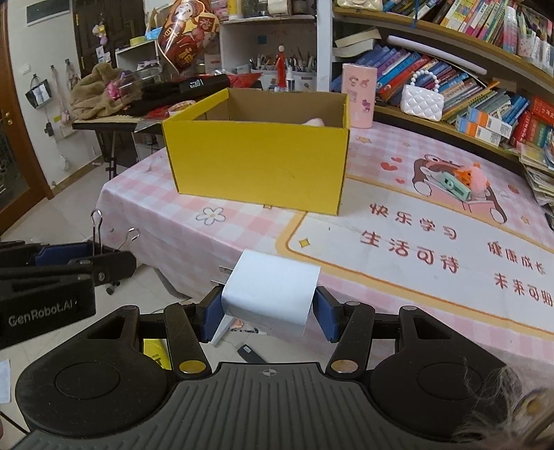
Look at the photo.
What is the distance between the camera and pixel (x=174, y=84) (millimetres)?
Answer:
705
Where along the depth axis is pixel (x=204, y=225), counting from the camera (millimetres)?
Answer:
320
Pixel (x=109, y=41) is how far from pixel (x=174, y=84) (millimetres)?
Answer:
1399
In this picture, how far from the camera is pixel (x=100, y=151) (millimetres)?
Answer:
2146
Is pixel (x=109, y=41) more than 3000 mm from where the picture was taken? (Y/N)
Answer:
N.
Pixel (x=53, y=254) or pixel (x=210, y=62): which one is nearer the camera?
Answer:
pixel (x=53, y=254)
